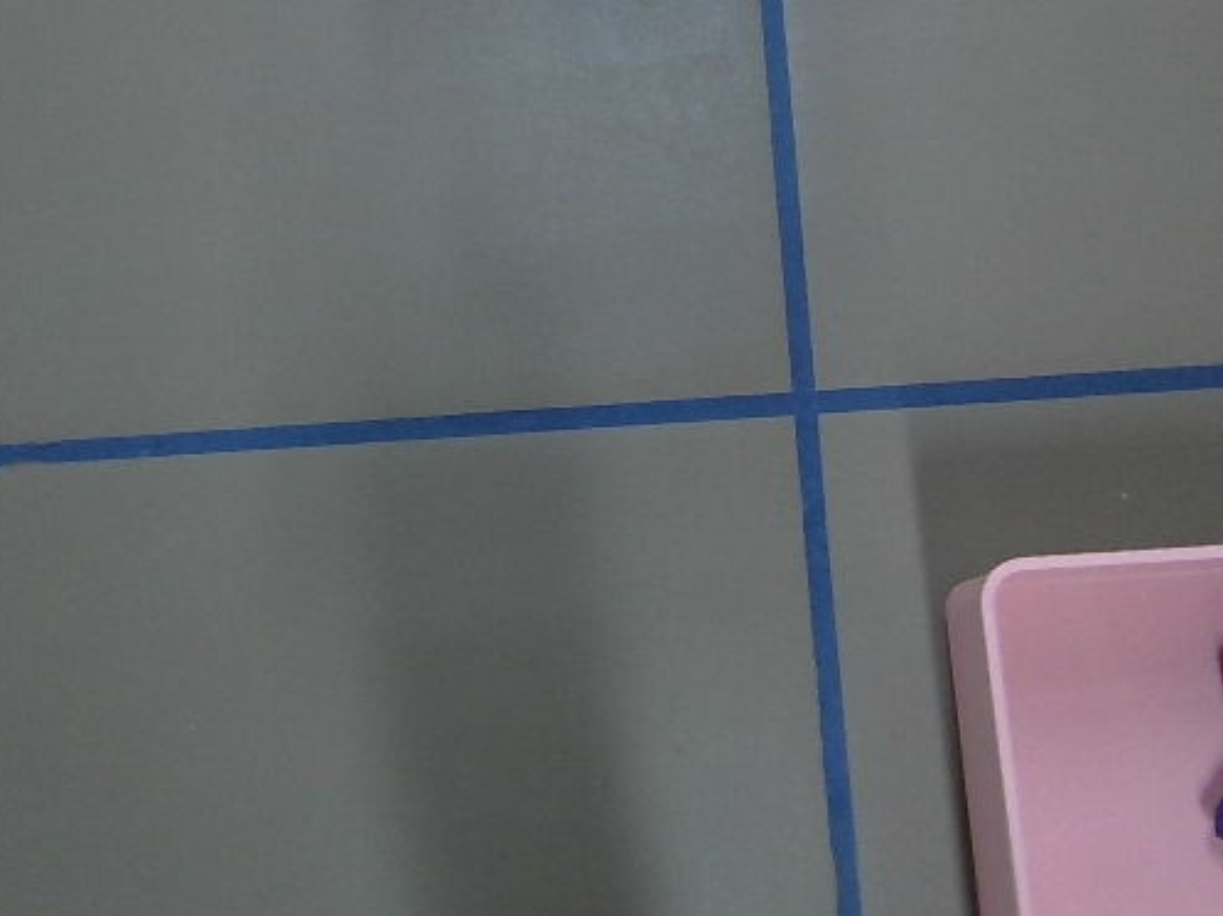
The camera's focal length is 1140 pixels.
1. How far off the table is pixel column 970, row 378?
0.0 centimeters
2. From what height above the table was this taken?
48.5 centimeters
